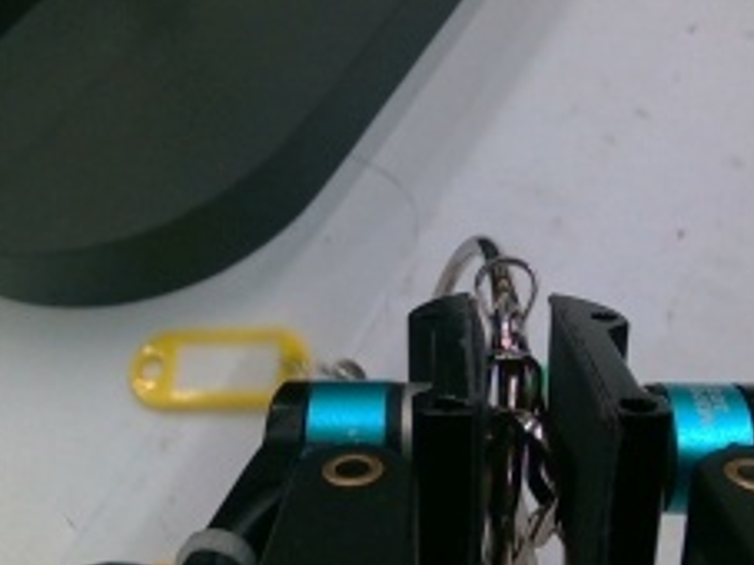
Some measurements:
[INFO] the yellow tag at (x=154, y=370) real width: 2.1 centimeters
[INFO] the yellow tag at (x=154, y=370) maximum length: 4.7 centimeters
[INFO] depth of the yellow tag at (x=154, y=370): 19.3 centimeters
